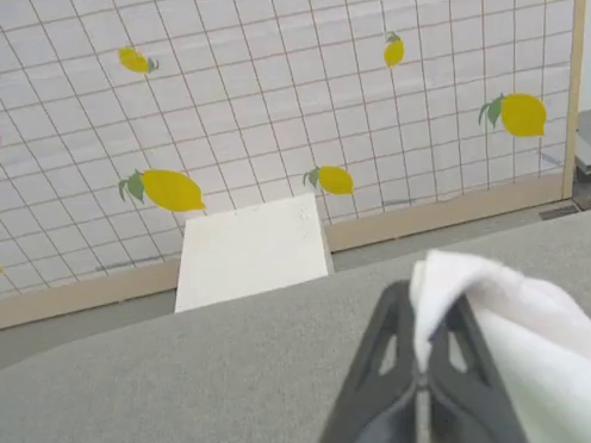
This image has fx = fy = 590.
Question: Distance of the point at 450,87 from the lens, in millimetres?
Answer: Roughly 926 mm.

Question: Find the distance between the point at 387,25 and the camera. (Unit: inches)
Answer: Roughly 34.0 in.

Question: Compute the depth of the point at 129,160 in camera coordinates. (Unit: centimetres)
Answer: Roughly 96.8 cm.

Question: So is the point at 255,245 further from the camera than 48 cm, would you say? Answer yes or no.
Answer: Yes.

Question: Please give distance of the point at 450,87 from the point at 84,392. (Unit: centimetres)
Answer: Roughly 70.7 cm.

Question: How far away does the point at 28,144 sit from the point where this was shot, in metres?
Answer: Roughly 0.942 m.

